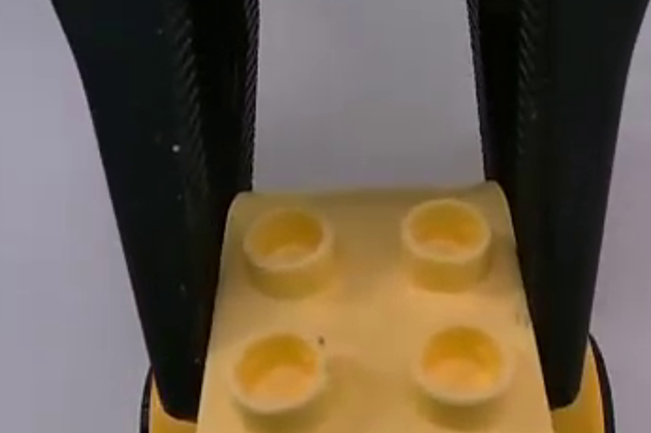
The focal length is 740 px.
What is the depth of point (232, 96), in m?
0.097
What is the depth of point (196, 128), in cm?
7.2
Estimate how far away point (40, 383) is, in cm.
13.2
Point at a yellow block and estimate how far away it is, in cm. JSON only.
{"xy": [375, 403], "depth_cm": 7.0}
